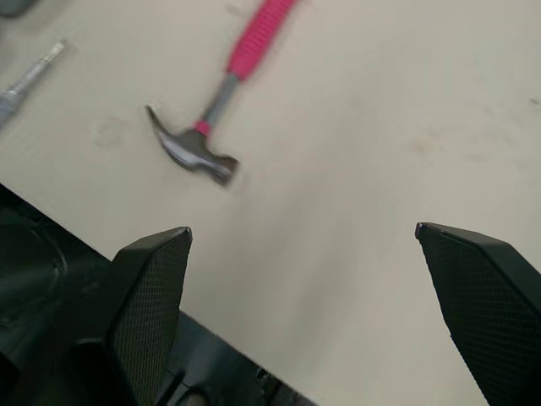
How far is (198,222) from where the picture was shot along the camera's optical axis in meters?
0.216

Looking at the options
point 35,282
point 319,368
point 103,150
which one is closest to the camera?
point 319,368

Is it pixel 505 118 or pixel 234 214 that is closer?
pixel 234 214

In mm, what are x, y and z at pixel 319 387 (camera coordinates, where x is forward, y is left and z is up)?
(192, -27, -108)

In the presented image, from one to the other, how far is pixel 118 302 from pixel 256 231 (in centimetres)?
15.7

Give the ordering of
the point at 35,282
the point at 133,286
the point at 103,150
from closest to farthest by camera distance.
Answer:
the point at 133,286, the point at 103,150, the point at 35,282

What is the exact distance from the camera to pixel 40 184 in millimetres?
218

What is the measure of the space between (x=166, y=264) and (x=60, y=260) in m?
0.348

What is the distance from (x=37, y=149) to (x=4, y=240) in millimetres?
169

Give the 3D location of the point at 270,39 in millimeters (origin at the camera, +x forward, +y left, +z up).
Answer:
(246, 2, 122)

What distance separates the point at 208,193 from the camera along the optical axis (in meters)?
0.221

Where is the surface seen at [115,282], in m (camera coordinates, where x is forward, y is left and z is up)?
(0.066, 0.031, -0.016)

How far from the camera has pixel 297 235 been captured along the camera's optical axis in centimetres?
21.6

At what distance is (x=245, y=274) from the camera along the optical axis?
0.209m

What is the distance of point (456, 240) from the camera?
82 millimetres

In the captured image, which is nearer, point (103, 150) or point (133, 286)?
point (133, 286)

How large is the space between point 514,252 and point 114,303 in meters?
0.082

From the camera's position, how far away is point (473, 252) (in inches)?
2.95

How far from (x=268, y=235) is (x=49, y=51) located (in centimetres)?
20.7

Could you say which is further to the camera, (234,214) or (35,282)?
(35,282)

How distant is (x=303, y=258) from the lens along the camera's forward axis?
0.212 m

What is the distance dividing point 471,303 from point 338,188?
15.4 centimetres

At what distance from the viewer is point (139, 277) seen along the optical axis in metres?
0.067
